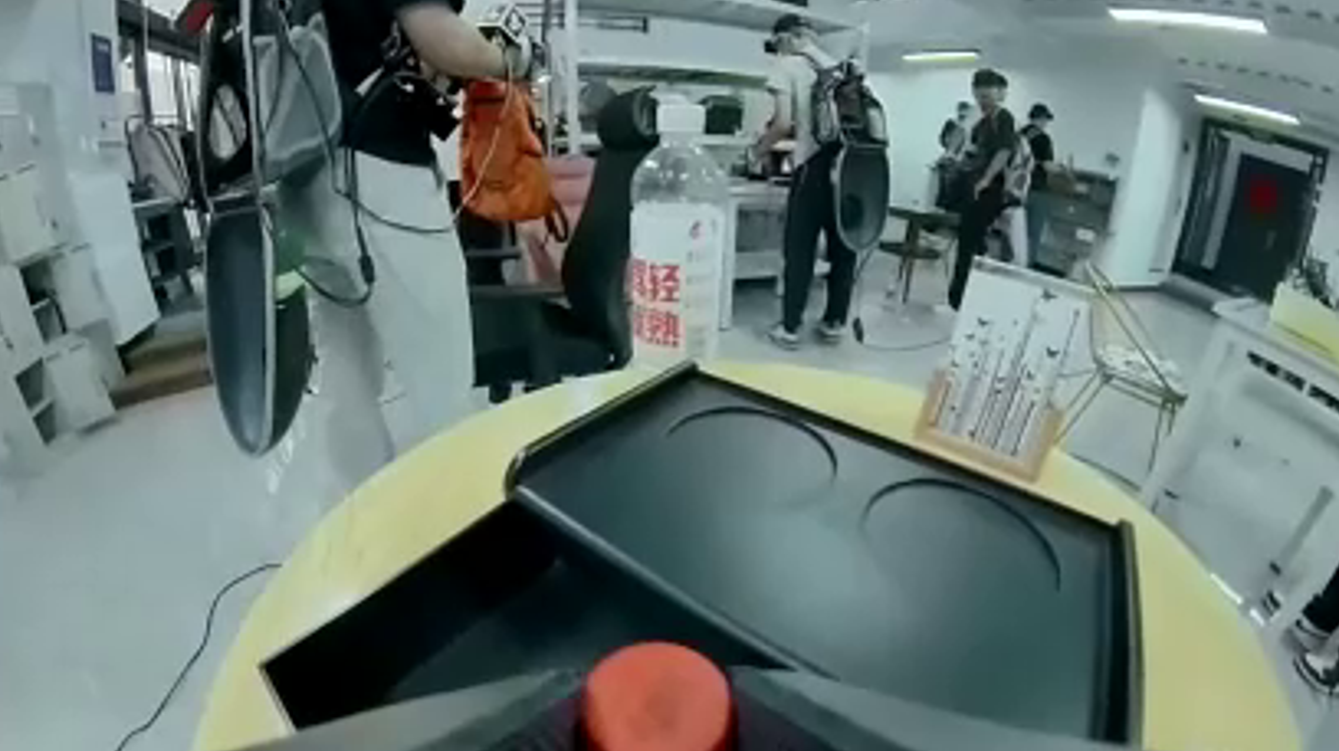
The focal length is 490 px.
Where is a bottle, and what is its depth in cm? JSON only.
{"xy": [677, 195], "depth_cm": 29.1}
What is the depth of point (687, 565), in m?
0.172
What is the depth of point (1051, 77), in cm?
379.5
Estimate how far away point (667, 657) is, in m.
0.112
